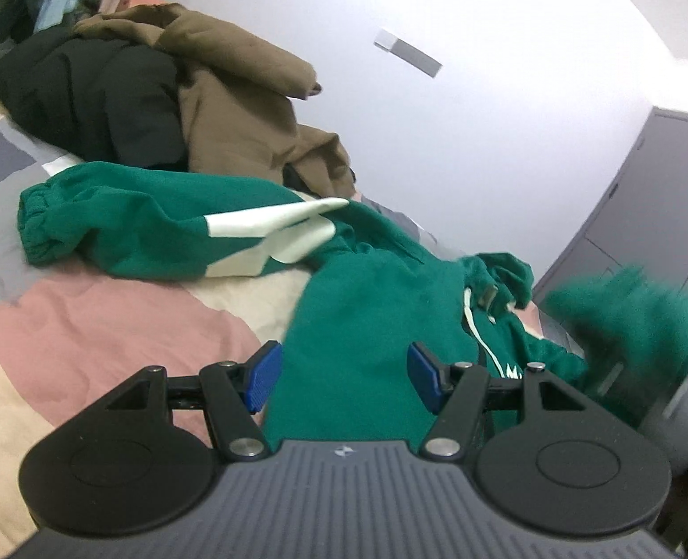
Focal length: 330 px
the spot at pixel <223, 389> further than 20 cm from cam No
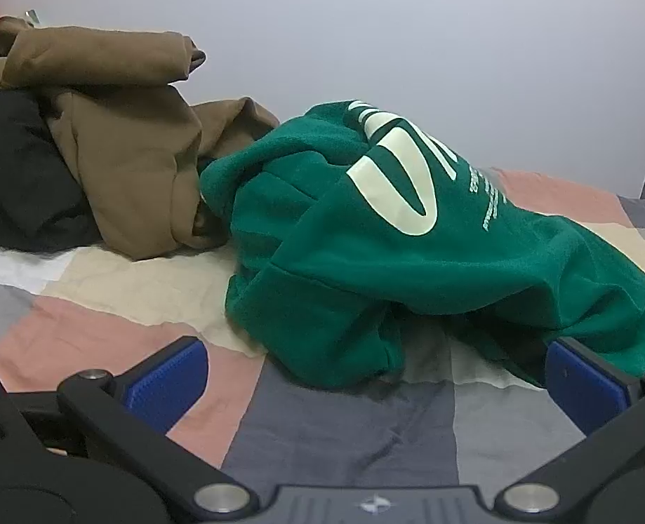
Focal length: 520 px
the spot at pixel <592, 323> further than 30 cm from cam Yes
